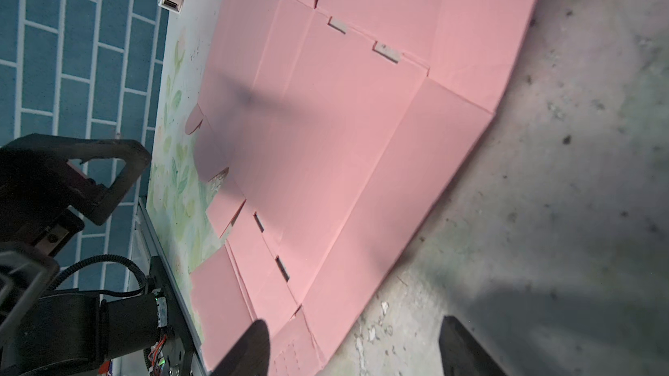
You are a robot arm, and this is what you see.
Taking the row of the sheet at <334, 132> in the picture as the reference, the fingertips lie below it.
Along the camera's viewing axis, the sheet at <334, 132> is 15.8 centimetres out.
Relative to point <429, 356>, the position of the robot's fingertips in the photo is higher.
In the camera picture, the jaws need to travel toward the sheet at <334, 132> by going up.
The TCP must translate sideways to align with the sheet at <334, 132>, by 0.7 centimetres to the left.
